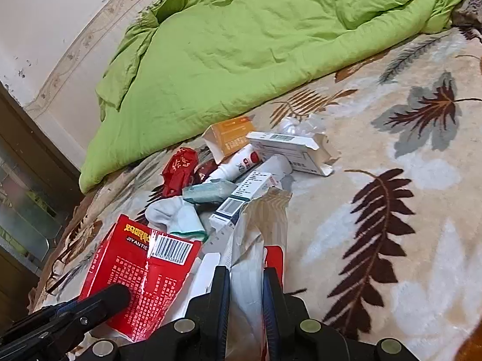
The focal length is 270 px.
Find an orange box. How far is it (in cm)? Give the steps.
Pixel: (230, 138)
Opposite edges: (222, 121), (238, 150)
Apparent size = √((238 − 222)² + (150 − 121)²) = 33 px
Real size ≈ 4.7 cm
Distance from the camera = focal length × real size ÷ apparent size = 270 × 4.7 ÷ 33 = 38.5 cm
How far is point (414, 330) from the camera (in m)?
0.124
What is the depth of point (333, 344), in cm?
6.9
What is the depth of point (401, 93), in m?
0.294
